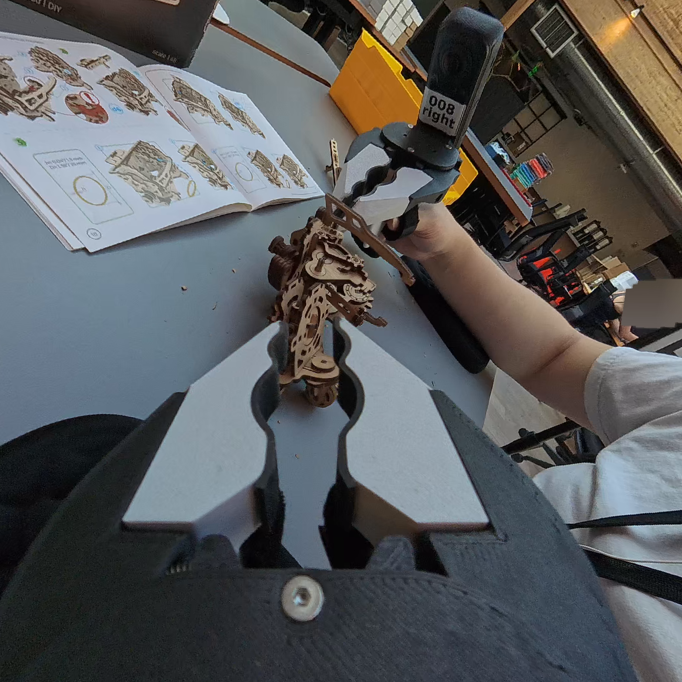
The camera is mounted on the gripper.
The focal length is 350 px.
Input: Which is the far one, pixel [104, 545] or pixel [8, 347]?
Output: pixel [8, 347]
Input: Judge whether pixel [478, 399] lies more than 0.24m away from the camera. Answer yes or no.
Output: yes
Input: So how far away from us is pixel [89, 66] in this picture? Use m.
Output: 0.223
Input: Estimate the distance from the camera to pixel [291, 164]. Use m.
Output: 0.392
Input: Work out how far pixel [38, 512] is from the camera's viewpoint. Use m.
Output: 0.096
Input: What's the range from the camera to pixel [407, 27]? Use m.
Output: 3.068
Input: Give an estimate of the distance between pixel [407, 27] and pixel [38, 512]. Use m.
Output: 4.012
